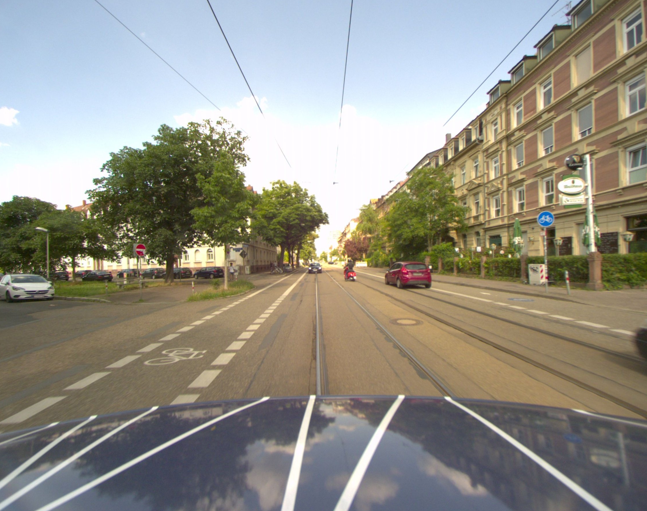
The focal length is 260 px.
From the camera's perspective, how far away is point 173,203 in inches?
731

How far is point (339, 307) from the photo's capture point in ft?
29.2

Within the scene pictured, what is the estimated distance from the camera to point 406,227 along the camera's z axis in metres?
28.1

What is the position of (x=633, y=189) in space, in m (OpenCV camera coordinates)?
(16.47, -3.47, 14.75)

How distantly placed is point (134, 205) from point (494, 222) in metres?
30.3

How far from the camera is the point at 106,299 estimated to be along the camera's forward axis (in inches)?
537

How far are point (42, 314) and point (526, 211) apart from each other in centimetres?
3033

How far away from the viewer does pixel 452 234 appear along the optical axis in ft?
106

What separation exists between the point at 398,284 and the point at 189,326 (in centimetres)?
1230

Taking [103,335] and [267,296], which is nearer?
[103,335]

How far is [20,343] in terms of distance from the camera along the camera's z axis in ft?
20.3

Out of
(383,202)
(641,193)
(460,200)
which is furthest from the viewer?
(383,202)

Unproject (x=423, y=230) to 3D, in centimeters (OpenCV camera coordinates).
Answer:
(978, -243, 2631)

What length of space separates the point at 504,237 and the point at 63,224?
37647mm

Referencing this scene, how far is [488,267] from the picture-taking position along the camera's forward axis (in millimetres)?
17788

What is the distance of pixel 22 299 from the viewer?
1273cm

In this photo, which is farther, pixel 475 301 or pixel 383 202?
pixel 383 202

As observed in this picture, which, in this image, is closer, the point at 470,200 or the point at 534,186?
the point at 534,186

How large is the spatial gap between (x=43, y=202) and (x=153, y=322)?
102 ft

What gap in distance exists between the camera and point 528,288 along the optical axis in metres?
12.2

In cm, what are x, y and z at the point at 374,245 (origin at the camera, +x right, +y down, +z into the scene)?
(1103, -206, 5800)

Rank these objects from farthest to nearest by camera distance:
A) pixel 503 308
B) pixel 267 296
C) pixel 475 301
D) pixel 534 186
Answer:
pixel 534 186 → pixel 267 296 → pixel 475 301 → pixel 503 308

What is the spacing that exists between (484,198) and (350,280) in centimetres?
1763
